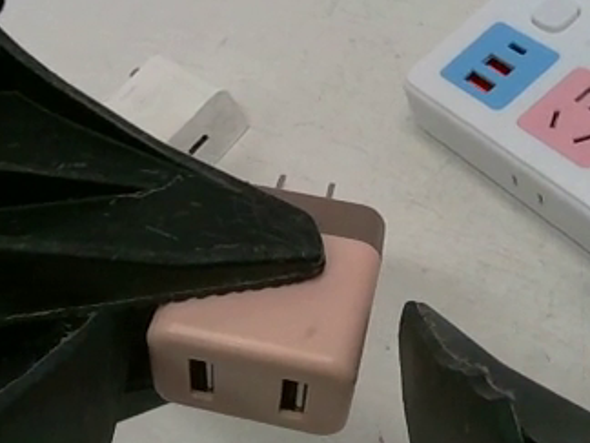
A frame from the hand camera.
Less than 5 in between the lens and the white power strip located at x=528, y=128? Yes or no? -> no
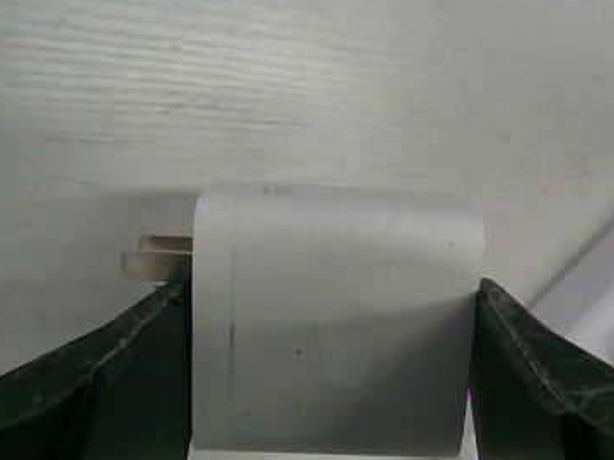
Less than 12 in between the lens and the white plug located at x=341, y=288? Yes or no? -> yes
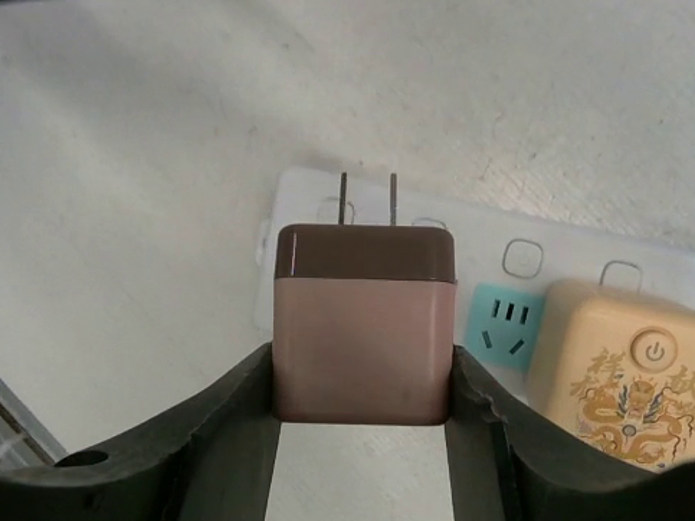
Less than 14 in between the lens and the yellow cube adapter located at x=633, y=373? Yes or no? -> yes
